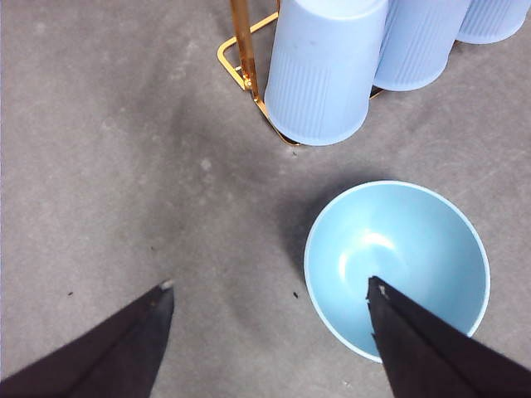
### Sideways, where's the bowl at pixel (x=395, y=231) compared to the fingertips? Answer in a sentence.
That's 3.8 in right.

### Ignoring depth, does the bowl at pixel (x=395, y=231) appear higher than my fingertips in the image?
Yes.

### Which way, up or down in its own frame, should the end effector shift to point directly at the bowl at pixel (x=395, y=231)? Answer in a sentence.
Move the gripper down.

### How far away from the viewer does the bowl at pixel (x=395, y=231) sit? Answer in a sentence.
I'd say 11.9 in.

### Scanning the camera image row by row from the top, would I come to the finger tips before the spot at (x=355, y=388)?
Yes.

